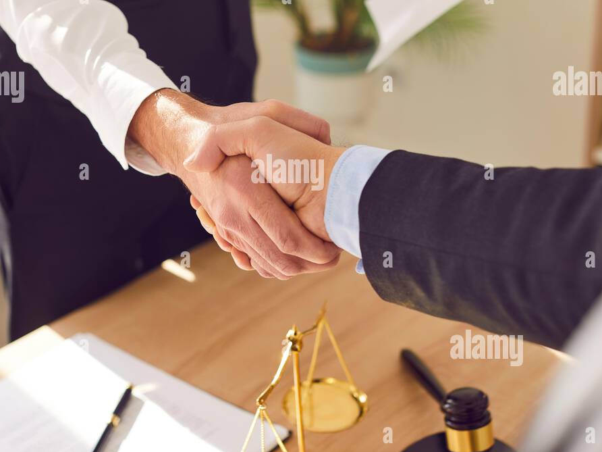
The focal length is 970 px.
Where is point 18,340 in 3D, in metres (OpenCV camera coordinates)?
(-0.35, 0.14, 1.22)

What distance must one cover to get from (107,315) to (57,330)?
67 mm

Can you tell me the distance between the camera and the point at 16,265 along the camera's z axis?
4.89ft

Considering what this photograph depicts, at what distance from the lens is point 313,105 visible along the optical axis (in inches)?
118

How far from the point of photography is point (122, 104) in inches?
45.3

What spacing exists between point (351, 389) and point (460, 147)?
2.25 meters

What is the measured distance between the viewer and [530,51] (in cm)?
291

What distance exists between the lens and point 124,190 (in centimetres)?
152

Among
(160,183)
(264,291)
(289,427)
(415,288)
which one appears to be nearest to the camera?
(415,288)

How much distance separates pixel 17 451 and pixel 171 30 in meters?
0.69

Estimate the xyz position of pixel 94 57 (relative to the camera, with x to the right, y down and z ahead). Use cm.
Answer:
(-25, -21, 118)

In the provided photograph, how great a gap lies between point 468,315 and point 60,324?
60cm

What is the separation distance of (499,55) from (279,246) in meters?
2.09

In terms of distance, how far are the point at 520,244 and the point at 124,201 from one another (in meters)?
0.85

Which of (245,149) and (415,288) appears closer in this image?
(415,288)

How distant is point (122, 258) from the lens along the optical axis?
1.52 metres

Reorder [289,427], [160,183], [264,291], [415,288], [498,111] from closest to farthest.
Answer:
1. [415,288]
2. [289,427]
3. [264,291]
4. [160,183]
5. [498,111]

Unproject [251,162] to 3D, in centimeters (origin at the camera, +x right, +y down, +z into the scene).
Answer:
(-6, -7, 109)

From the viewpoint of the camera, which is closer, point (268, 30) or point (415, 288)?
point (415, 288)

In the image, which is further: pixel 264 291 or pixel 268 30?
pixel 268 30

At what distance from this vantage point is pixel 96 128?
1209 millimetres

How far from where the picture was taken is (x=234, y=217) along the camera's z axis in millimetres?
1112

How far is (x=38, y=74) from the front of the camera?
1382 millimetres
